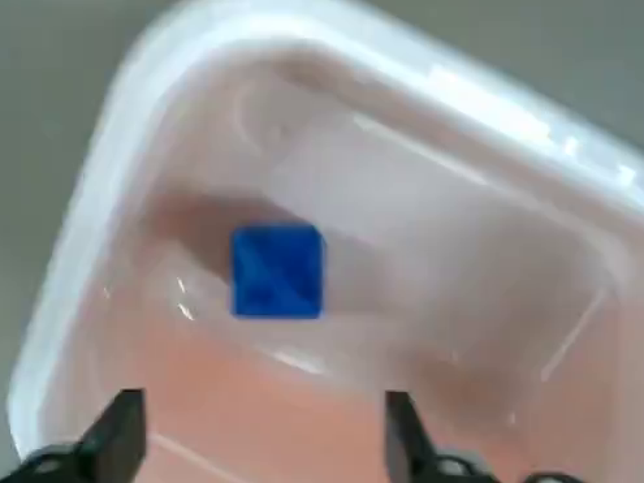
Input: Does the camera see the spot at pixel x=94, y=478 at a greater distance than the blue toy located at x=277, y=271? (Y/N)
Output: N
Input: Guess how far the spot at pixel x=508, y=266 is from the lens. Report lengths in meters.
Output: 0.345 m
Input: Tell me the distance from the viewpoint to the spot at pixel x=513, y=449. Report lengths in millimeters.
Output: 387 mm
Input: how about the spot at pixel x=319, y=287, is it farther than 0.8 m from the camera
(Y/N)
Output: N
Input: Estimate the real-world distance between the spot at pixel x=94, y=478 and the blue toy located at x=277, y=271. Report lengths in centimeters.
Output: 20.4 cm
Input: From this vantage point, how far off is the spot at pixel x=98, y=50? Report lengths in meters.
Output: 0.288 m
